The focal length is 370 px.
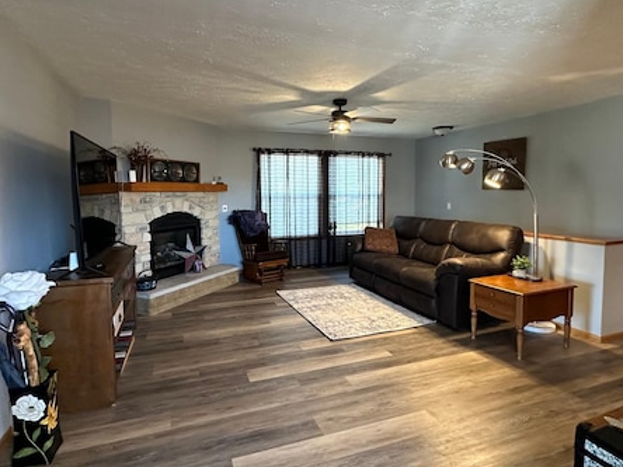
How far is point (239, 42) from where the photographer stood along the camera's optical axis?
243 centimetres

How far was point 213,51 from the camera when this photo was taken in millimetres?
2572

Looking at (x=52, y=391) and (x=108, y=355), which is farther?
(x=108, y=355)

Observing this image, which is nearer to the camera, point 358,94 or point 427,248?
point 358,94

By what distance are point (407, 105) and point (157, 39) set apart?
2839 mm

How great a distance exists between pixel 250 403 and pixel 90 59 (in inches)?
109

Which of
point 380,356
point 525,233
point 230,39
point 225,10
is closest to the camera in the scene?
point 225,10

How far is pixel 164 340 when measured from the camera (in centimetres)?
346

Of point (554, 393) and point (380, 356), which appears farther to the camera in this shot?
point (380, 356)

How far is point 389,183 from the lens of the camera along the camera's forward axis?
23.1ft

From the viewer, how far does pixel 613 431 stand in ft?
4.95

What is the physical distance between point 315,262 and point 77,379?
4.57 metres

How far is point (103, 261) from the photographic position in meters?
2.97

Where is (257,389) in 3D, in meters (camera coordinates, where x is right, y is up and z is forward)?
(-0.38, -1.08, 2.65)

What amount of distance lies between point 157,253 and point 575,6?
4.72 meters

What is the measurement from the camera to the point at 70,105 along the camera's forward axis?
350 centimetres

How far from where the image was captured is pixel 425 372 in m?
2.91

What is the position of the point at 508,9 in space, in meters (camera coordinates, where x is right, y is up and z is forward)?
(1.07, 1.23, 2.00)

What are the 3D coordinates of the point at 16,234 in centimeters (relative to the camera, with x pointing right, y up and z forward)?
(-181, 0, 223)

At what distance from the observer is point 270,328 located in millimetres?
3775

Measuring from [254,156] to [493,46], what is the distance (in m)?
4.11

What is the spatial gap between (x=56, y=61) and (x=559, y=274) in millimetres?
4868

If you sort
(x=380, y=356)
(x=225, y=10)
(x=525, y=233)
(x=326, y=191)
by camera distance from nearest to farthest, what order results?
(x=225, y=10), (x=380, y=356), (x=525, y=233), (x=326, y=191)
